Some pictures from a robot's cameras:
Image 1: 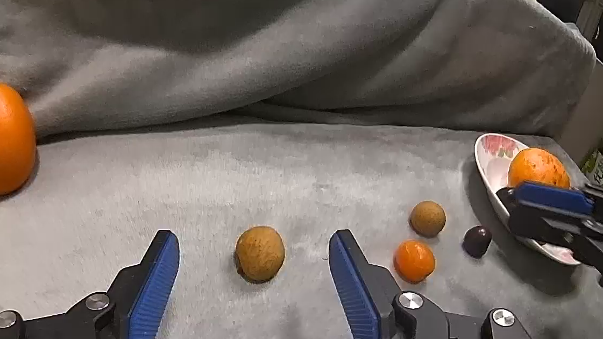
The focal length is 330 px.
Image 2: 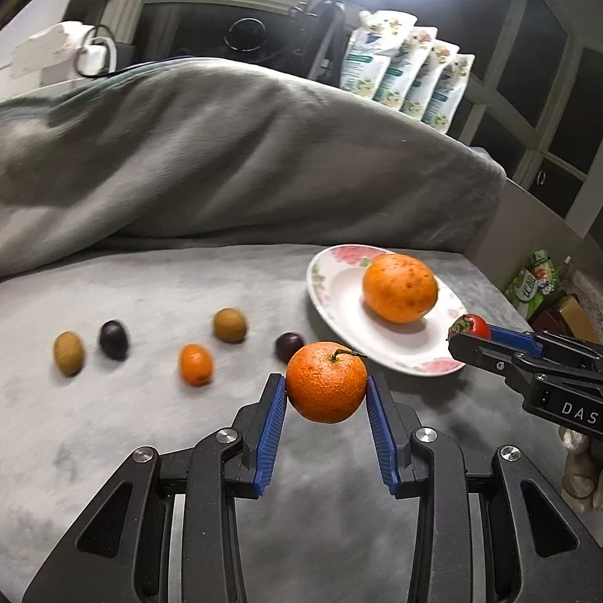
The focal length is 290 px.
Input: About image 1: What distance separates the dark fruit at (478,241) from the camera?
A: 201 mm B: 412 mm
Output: A
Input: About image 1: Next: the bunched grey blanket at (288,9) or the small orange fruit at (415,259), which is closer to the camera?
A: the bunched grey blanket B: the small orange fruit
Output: B
